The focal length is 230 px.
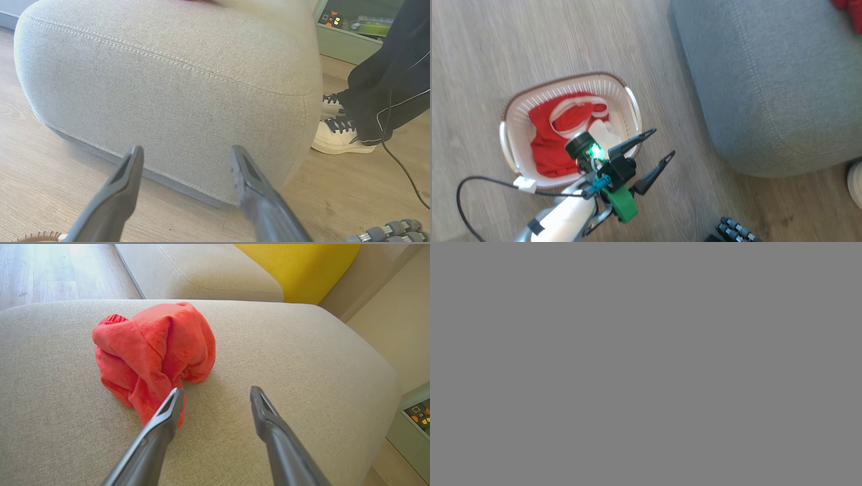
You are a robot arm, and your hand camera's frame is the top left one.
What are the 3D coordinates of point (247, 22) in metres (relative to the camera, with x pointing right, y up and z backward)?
(0.056, 0.174, -0.406)

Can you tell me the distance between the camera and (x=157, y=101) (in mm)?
337

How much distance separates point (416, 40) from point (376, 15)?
1173 mm

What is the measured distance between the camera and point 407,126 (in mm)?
1059

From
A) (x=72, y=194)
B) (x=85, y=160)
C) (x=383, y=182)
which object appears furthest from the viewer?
(x=383, y=182)

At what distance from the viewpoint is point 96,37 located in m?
0.333

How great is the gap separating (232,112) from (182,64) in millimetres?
97

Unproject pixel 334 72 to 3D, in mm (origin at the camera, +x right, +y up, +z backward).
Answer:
(706, 288, -1401)

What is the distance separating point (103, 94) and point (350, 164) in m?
0.783

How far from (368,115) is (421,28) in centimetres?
26.4

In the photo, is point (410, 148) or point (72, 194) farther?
point (410, 148)

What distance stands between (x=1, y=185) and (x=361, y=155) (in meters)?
1.070

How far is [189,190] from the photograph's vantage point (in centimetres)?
45.2

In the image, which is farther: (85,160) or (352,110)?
(352,110)

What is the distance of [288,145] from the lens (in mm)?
336

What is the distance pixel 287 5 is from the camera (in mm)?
572

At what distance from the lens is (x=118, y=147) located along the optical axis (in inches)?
16.87

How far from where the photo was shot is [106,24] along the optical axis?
341mm

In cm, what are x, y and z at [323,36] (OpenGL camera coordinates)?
(70.9, 55.4, -154.4)

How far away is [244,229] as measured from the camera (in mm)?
513

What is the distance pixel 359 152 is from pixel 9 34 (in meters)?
1.529

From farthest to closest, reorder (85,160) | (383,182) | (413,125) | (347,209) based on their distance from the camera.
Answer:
1. (413,125)
2. (383,182)
3. (347,209)
4. (85,160)
